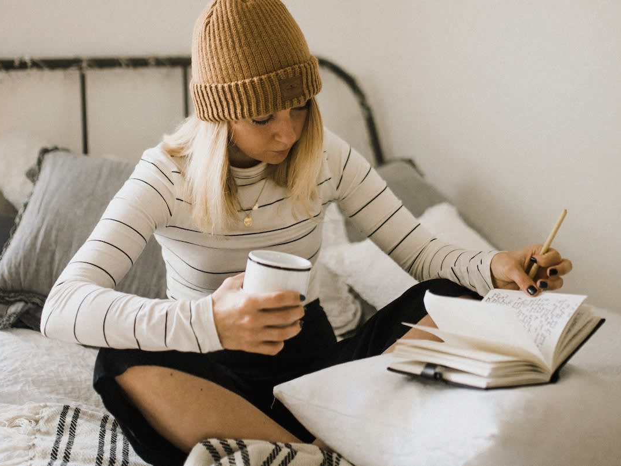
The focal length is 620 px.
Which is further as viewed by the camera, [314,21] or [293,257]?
[314,21]

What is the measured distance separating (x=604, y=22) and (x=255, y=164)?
0.93 m

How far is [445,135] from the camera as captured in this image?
6.66 feet

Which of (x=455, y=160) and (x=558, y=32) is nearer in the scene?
(x=558, y=32)

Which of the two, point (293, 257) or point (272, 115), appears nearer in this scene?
point (293, 257)

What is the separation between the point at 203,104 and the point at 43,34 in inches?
37.4

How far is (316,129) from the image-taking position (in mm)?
1112

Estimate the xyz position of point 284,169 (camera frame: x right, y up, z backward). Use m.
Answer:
(-0.05, 0.12, -1.16)

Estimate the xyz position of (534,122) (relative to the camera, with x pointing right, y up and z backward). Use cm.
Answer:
(61, 30, -167)

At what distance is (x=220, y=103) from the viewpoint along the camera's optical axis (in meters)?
1.01

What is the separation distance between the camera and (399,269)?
1.55 meters

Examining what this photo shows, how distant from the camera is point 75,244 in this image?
1454 millimetres

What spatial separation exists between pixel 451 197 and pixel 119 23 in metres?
1.17

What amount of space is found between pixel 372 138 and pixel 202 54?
1.25 meters

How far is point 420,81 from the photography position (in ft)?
6.83

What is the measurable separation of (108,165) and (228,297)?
2.96 feet

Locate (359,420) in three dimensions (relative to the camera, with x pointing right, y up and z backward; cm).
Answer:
(7, -25, -82)

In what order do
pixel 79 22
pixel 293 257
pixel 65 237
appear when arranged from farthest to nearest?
pixel 79 22 → pixel 65 237 → pixel 293 257

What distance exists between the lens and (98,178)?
5.10 feet

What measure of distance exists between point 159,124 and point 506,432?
4.95 feet

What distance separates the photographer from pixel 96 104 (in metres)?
1.84

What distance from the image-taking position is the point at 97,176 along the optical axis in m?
1.56

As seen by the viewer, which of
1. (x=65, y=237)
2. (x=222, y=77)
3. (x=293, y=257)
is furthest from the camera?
(x=65, y=237)
